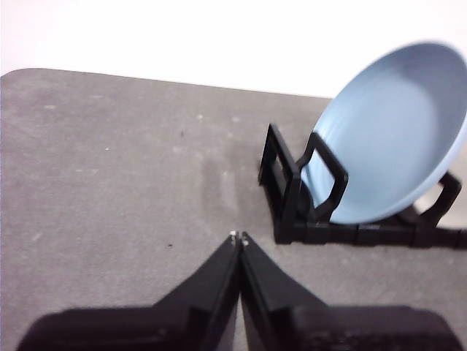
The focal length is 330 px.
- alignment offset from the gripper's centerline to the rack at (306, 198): 7.4 cm to the right and 7.7 cm down
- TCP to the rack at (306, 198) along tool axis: 21.3 cm
